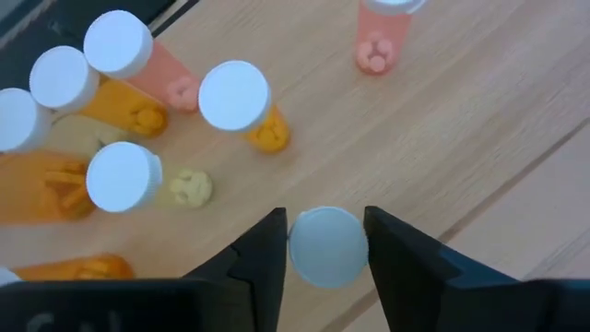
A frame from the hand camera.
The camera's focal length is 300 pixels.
Question: Which of the small white-capped bottle located at (x=132, y=183) or the white cap located at (x=234, y=90) would a right-to-left scan of the image pass over first?
Answer: the white cap

Question: From the camera's view, which side of the small white-capped bottle located at (x=132, y=183) faces away from the white cap located at (x=234, y=90), right or left, so a sideways reach there won't hit the white cap located at (x=234, y=90)?
Answer: left

